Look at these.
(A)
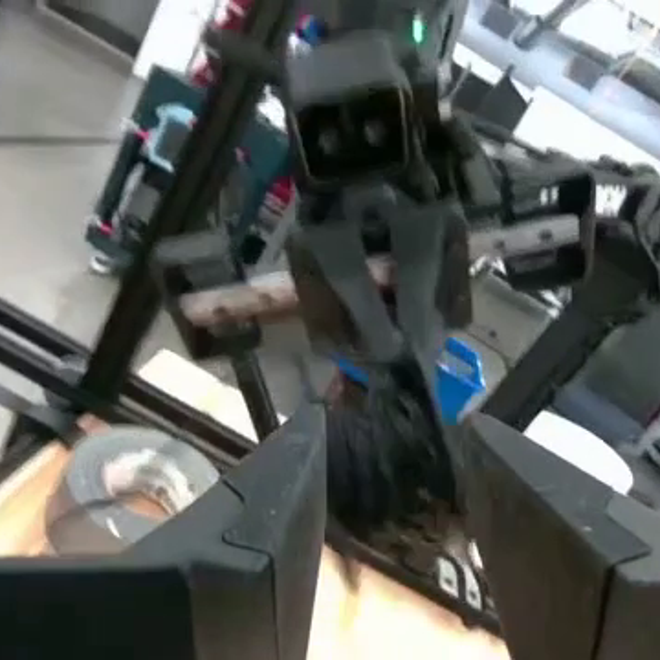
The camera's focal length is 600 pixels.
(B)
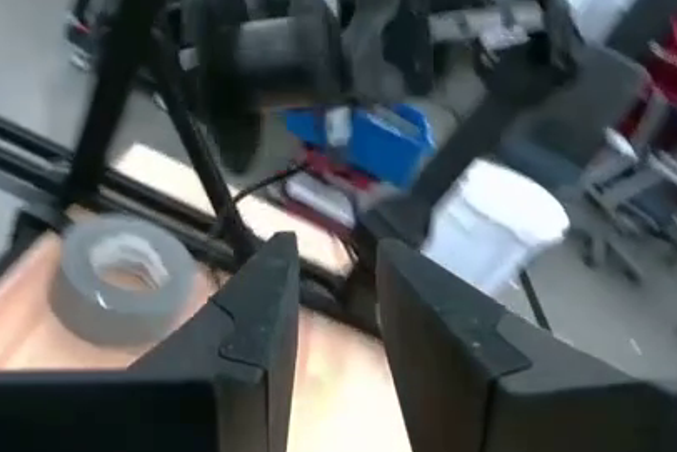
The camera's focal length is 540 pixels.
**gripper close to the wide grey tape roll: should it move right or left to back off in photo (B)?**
right

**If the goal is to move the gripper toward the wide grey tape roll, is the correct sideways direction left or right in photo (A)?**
left

